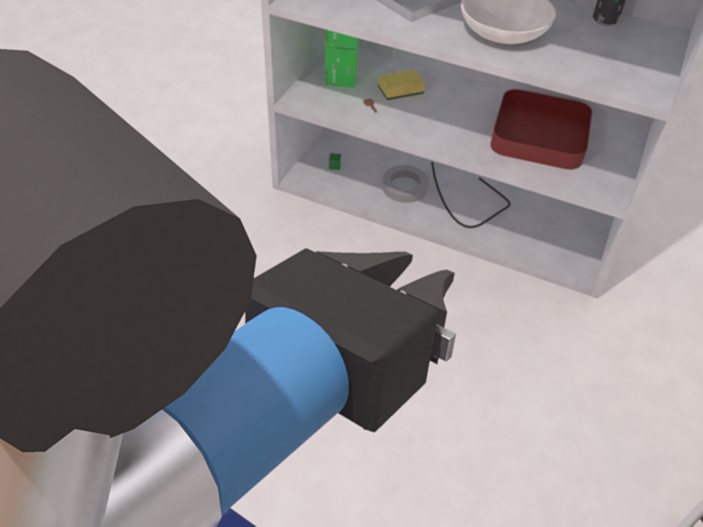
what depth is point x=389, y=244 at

6 ft

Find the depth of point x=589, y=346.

5 ft

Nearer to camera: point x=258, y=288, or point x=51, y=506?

Point x=51, y=506

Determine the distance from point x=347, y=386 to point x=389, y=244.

5 ft

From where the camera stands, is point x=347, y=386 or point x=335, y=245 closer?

Point x=347, y=386

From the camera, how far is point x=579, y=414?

5 ft

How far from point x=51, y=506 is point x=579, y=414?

4 ft

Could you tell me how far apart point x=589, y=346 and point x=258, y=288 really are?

4 ft

